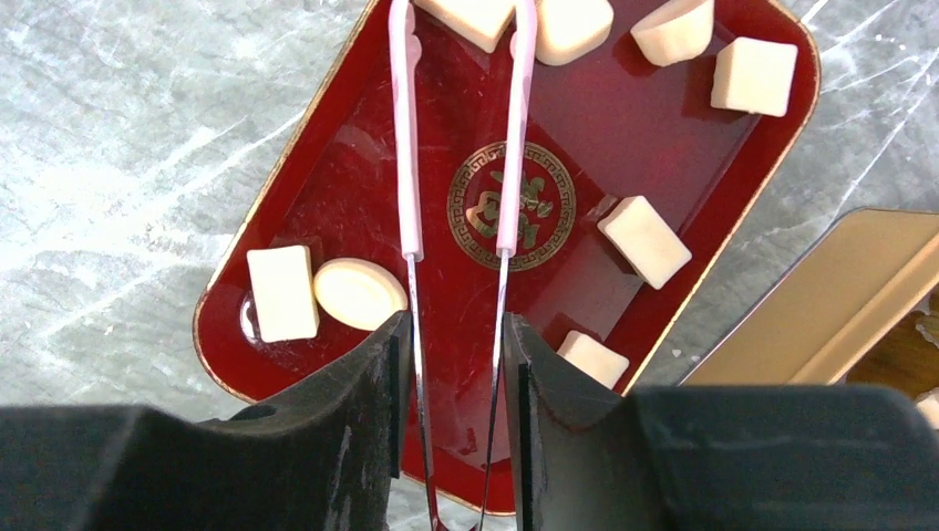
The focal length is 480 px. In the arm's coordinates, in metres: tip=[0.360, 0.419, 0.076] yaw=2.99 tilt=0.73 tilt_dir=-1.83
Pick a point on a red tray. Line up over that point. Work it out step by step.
Red tray: at (630, 137)
Where the gripper would land: (452, 287)
Error right in the picture ≈ 0.076 m
Error up in the picture ≈ 0.063 m
Picture right, in the arm's axes = (cos(yaw), sin(yaw)) = (cos(2.99), sin(2.99)) = (-0.989, 0.151)
Picture up, in the arm's axes = (-sin(yaw), cos(yaw)) = (-0.151, -0.989)
Move = error right × picture right + error up × picture up = 0.076 × (-0.989, 0.151) + 0.063 × (-0.151, -0.989) = (-0.085, -0.051) m
New position = tip + move = (0.360, 0.419) + (-0.085, -0.051) = (0.275, 0.368) m
Distance to move = √((-0.085)² + (-0.051)²) = 0.099 m
Lined up before the move (within 0.02 m)? 0.099 ≥ 0.02, so no
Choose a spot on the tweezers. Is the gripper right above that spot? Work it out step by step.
Tweezers: at (402, 39)
Where the gripper would land: (452, 287)
Error right in the picture ≈ -0.017 m
Error up in the picture ≈ 0.092 m
Picture right, in the arm's axes = (cos(yaw), sin(yaw)) = (cos(2.99), sin(2.99)) = (-0.989, 0.151)
Picture up, in the arm's axes = (-sin(yaw), cos(yaw)) = (-0.151, -0.989)
Move = error right × picture right + error up × picture up = -0.017 × (-0.989, 0.151) + 0.092 × (-0.151, -0.989) = (0.003, -0.094) m
New position = tip + move = (0.360, 0.419) + (0.003, -0.094) = (0.363, 0.325) m
Distance to move = √(0.003² + (-0.094)²) = 0.094 m
Lined up (within 0.02 m)? 0.094 ≥ 0.02, so no
